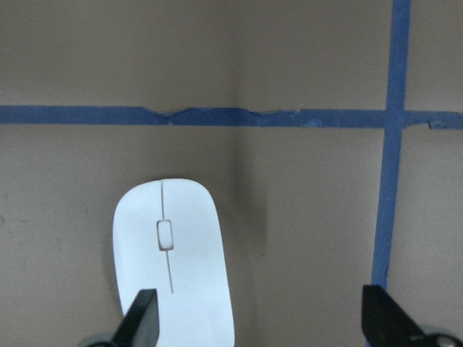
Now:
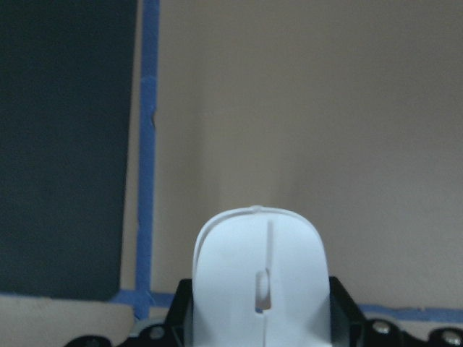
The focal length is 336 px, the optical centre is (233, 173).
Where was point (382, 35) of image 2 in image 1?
out of view
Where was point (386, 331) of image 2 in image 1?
on the gripper
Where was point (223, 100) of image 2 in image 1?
out of view
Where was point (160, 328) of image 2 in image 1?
on the gripper
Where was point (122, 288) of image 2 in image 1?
out of view
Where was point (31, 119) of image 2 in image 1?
out of view
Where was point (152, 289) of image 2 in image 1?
out of view
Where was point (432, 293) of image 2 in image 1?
[311, 95]
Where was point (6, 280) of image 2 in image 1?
out of view
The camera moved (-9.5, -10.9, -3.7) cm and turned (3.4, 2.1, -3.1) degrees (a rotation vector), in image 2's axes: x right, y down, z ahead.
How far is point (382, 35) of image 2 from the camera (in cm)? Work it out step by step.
In image 1: out of view, so can't triangulate
Estimated depth: about 20.4 cm
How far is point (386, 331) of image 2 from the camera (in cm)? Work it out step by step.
In image 1: it moves with the camera, so can't triangulate
Estimated depth: about 10.6 cm
